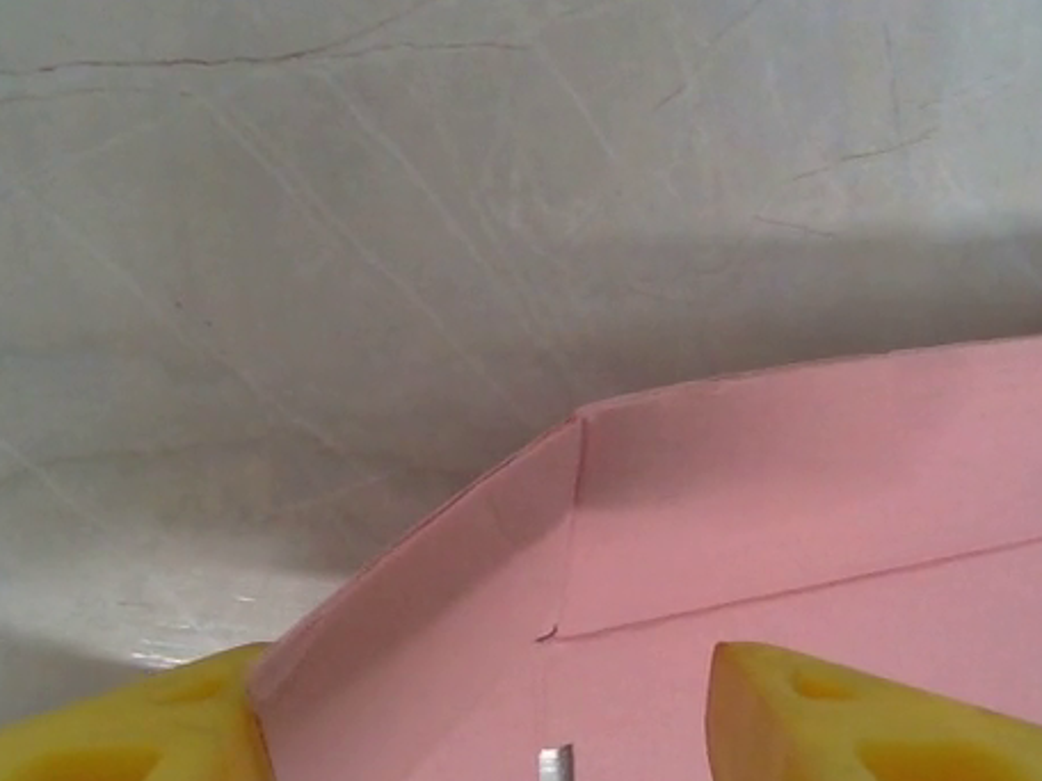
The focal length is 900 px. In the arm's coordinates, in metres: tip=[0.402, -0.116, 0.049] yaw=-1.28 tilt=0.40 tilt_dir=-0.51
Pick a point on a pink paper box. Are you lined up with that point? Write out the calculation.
Pink paper box: pixel (922, 510)
Where the gripper would land: (439, 578)
Offset right in the picture ≈ 0.070 m
Offset up in the picture ≈ 0.004 m
Picture right, in the arm's axes = (cos(yaw), sin(yaw)) = (cos(-1.28), sin(-1.28)) = (0.287, -0.958)
Picture up, in the arm's axes = (-sin(yaw), cos(yaw)) = (0.958, 0.287)
Move = offset right × picture right + offset up × picture up = 0.070 × (0.287, -0.958) + 0.004 × (0.958, 0.287) = (0.024, -0.066) m
Goal = tip + move = (0.402, -0.116) + (0.024, -0.066) = (0.426, -0.182) m
Distance to move = √(0.024² + (-0.066)²) = 0.070 m
Lined up (within 0.02 m)? 0.070 ≥ 0.02, so no
